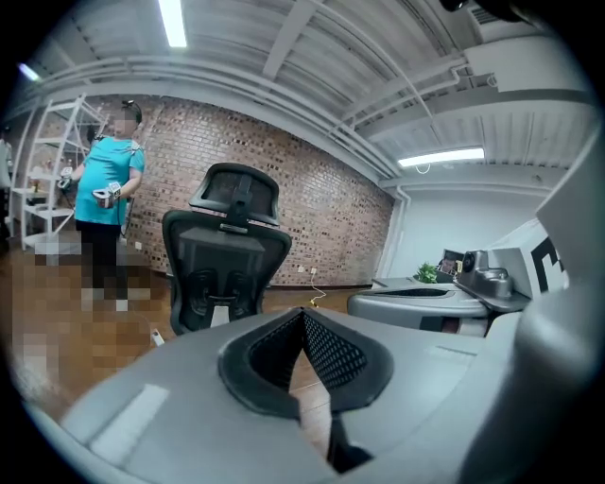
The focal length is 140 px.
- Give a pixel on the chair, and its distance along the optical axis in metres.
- x=225, y=257, 0.5 m
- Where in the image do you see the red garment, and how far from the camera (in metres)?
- not found
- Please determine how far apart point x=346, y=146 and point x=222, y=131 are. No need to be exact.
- 1.9 m
